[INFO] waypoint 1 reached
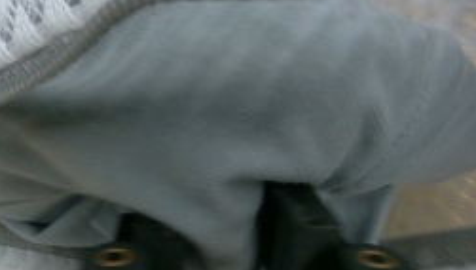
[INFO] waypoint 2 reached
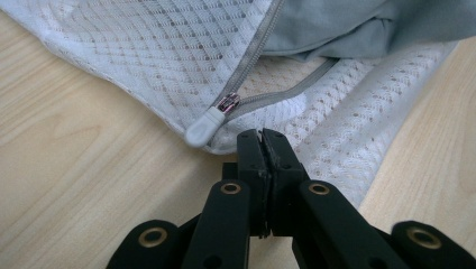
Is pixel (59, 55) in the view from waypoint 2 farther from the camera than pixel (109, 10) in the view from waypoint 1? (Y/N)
Y

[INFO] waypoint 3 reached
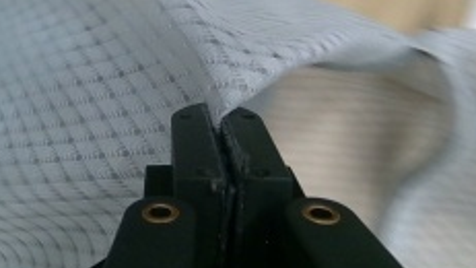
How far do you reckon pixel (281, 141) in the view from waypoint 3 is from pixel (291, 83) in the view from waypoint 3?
3.6 cm

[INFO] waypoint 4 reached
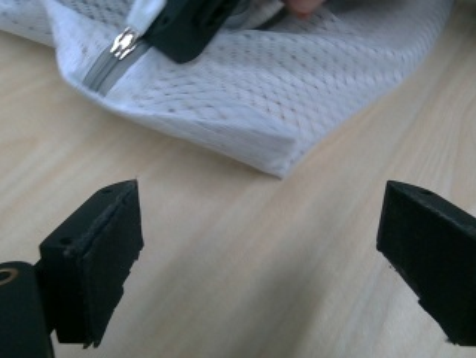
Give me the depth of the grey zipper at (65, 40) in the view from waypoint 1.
6.4 cm

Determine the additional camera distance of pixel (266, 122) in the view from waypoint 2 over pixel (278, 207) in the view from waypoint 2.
3.4 cm

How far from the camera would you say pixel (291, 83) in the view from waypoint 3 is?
24.4 cm

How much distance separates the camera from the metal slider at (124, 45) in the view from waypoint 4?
13.3 cm

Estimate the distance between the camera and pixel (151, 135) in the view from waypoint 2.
12.8 cm

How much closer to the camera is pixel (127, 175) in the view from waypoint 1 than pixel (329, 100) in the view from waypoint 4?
8.5 cm

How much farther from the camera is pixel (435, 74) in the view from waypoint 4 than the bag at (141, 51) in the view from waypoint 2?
5.8 cm

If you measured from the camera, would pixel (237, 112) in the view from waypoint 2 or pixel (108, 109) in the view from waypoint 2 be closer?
Pixel (237, 112) in the view from waypoint 2

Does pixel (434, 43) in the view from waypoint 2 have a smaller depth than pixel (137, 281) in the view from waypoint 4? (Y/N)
N

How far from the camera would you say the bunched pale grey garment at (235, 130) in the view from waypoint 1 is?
8.0 cm

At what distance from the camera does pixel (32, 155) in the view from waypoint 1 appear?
8.1 cm

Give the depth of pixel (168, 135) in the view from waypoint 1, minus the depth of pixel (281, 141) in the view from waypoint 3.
-14.8 cm

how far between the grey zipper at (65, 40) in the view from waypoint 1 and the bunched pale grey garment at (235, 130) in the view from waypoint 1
3.4 cm

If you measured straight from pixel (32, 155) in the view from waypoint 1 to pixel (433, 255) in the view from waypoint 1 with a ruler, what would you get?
11.5 cm

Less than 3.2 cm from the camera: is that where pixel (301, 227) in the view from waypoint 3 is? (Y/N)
N

